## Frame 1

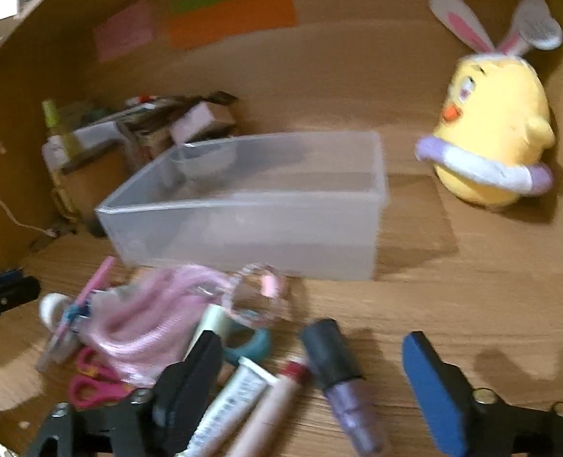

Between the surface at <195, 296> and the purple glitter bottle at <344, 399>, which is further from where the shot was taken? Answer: the surface at <195, 296>
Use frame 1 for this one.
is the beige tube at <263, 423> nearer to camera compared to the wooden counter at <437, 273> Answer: yep
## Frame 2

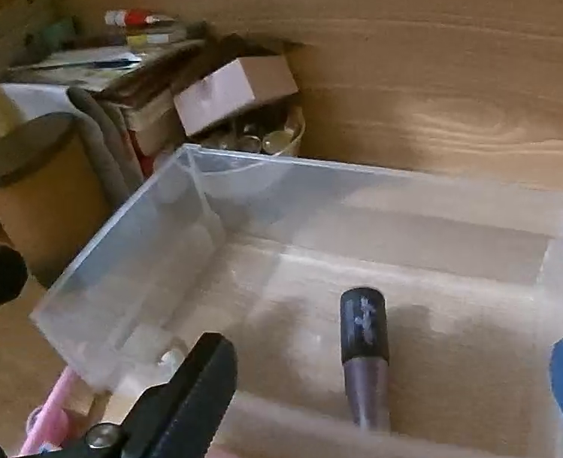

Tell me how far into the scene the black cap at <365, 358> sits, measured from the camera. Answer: around 0.228 metres
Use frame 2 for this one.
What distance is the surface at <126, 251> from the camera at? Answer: around 0.283 metres
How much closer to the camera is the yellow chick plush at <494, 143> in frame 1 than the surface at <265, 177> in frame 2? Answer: 0.088 metres
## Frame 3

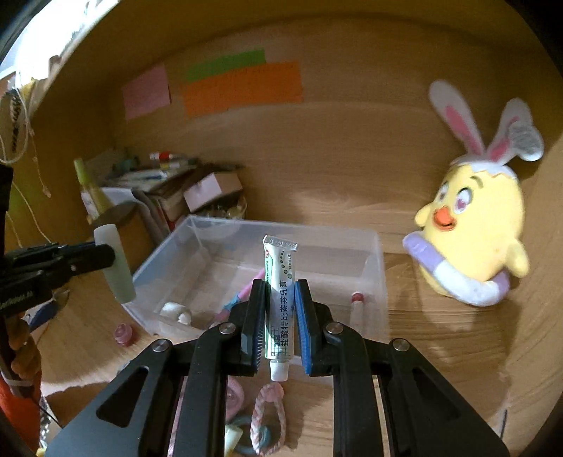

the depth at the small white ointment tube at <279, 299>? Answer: around 0.112 metres
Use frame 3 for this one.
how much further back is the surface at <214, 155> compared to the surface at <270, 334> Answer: around 0.255 metres
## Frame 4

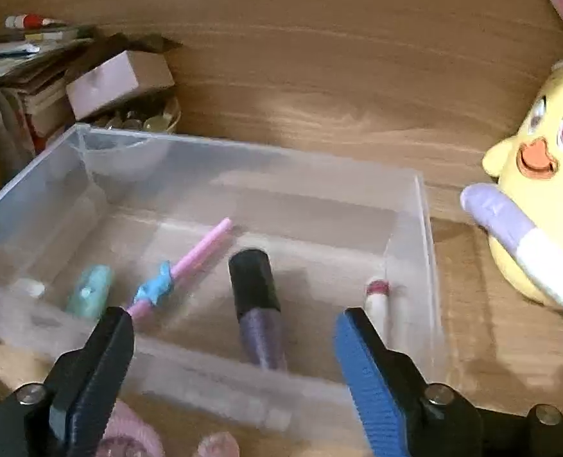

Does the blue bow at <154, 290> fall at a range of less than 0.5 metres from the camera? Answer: yep
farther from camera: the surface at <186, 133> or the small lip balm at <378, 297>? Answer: the surface at <186, 133>
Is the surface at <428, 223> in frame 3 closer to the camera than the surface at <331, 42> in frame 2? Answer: yep
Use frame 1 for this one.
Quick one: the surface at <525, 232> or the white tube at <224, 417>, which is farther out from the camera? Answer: the surface at <525, 232>
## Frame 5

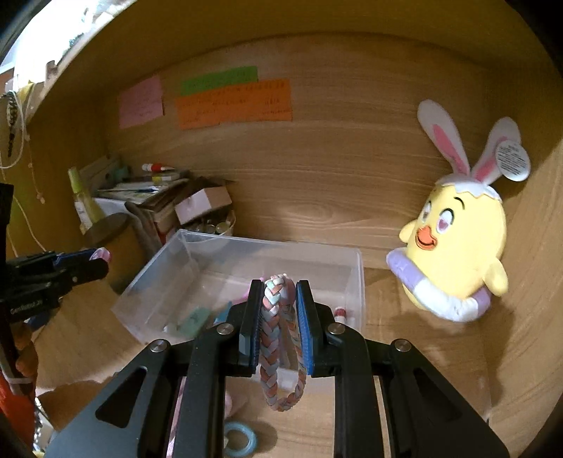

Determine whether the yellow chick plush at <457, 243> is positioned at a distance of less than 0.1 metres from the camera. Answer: nope
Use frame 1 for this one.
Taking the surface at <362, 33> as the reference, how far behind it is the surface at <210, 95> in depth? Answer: around 0.110 metres
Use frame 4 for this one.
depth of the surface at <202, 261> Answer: around 0.278 metres
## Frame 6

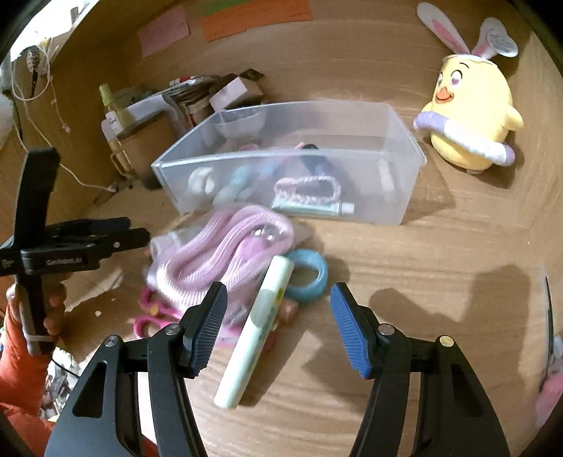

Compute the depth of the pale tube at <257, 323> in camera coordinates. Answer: around 0.122 metres
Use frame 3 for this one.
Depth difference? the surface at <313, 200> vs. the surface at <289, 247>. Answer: around 0.225 metres
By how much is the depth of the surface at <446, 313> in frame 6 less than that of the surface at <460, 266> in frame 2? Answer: 0.163 metres
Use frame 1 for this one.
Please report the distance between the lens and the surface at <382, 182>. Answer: around 0.206 metres
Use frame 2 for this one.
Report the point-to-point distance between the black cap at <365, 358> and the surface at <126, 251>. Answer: around 0.159 metres
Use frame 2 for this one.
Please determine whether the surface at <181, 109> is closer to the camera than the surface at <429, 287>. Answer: nope
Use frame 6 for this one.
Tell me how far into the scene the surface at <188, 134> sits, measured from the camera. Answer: around 0.244 metres
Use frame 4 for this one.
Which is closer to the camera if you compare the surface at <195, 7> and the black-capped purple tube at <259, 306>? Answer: the black-capped purple tube at <259, 306>
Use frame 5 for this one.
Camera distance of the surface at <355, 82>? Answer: around 0.227 metres
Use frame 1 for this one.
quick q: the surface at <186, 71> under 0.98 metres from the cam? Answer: yep
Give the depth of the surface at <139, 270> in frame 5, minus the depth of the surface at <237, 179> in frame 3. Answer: -0.065 metres
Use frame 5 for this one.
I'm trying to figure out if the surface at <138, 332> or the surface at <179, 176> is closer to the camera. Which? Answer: the surface at <138, 332>
